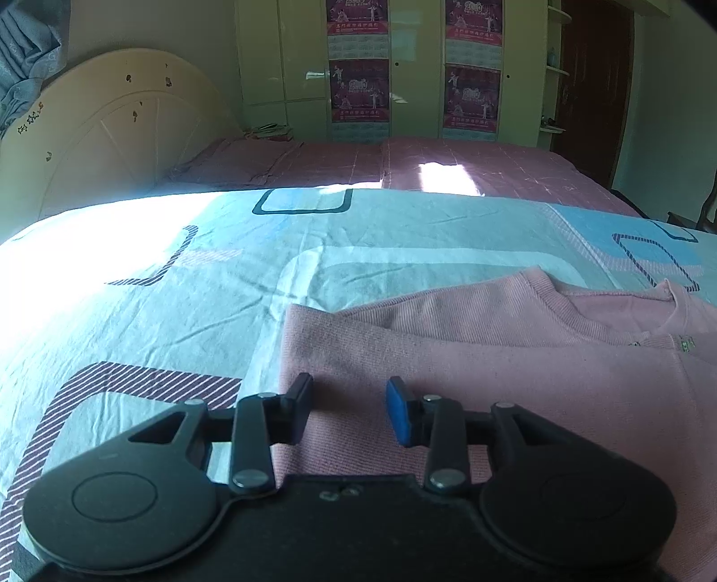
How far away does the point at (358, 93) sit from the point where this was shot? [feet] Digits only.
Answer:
6.2
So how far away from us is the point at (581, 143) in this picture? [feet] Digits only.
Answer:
7.4
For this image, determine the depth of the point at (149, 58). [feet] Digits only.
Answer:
2.9
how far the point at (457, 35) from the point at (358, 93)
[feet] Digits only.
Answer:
2.6
